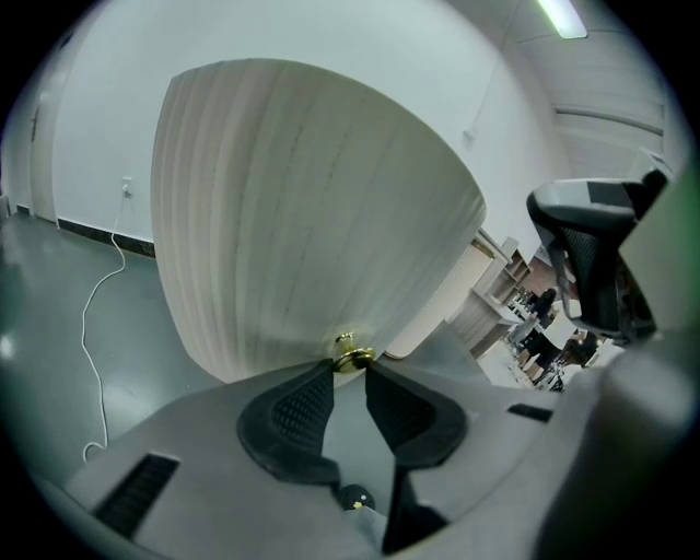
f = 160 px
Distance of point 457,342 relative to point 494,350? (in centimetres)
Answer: 159.5
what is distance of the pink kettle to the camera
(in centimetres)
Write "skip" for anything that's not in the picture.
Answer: skip
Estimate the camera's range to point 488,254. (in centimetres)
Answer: 58.3
